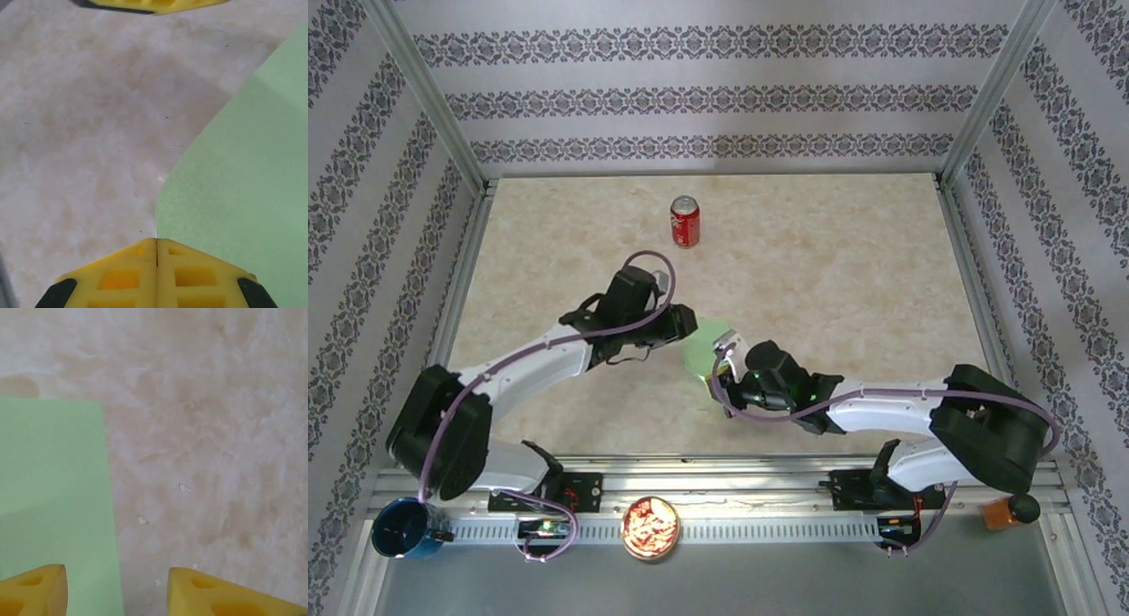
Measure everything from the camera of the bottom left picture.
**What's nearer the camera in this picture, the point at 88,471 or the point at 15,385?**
the point at 15,385

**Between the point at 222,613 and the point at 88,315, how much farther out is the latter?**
5.2 inches

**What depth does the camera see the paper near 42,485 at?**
7.4 inches

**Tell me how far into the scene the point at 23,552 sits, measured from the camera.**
7.1 inches

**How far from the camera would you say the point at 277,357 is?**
15.7 inches

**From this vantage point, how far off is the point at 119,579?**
9.2 inches

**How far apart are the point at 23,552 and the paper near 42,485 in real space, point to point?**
1.5 inches

